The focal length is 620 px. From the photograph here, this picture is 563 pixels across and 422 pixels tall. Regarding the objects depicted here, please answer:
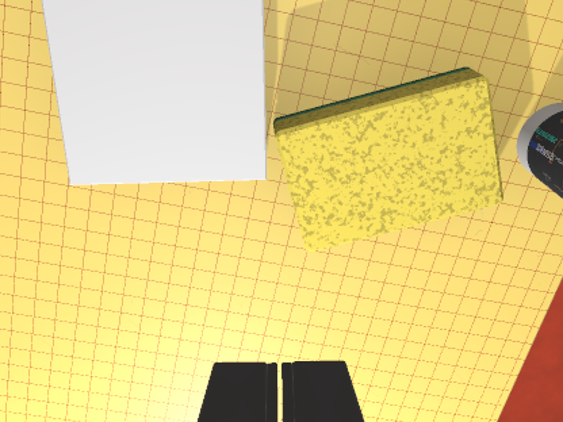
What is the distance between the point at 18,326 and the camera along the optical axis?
39.6cm

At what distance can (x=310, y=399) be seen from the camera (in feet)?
0.278

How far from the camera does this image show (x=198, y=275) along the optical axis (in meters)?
0.388

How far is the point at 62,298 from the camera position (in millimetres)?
390

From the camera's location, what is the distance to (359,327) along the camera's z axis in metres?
0.410

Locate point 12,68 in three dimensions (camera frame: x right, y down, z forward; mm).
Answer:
(-145, -77, 332)

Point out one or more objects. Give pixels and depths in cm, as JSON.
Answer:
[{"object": "box", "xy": [159, 79], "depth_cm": 30.9}, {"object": "sponge", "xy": [391, 158], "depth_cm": 33.3}]

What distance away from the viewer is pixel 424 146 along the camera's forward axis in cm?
33.1

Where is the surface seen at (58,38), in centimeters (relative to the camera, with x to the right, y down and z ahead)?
(-10.8, -8.4, 29.9)

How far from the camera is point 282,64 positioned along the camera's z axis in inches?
13.36

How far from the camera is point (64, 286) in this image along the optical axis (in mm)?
386

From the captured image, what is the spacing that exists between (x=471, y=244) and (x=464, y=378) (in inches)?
4.10
